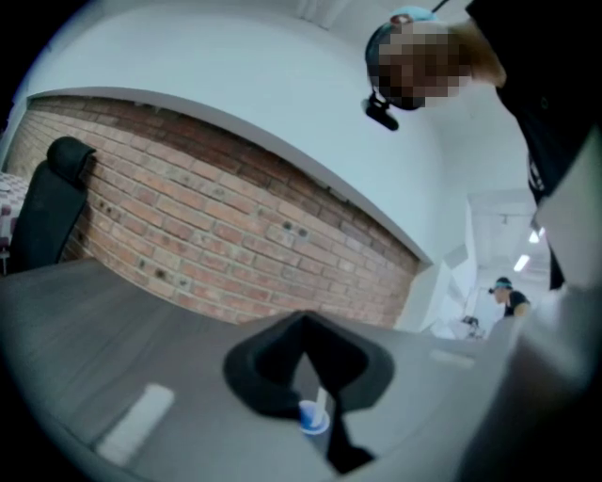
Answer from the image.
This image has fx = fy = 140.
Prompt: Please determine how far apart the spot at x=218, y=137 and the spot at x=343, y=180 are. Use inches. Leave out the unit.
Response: 19.6

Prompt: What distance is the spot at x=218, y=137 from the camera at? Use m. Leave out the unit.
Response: 0.422

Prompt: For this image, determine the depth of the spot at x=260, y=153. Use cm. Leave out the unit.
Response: 48.6

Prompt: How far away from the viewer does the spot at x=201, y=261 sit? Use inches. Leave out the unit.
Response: 16.9

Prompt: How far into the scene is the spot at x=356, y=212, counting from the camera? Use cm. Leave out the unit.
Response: 66.7

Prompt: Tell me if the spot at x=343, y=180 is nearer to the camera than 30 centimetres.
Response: No

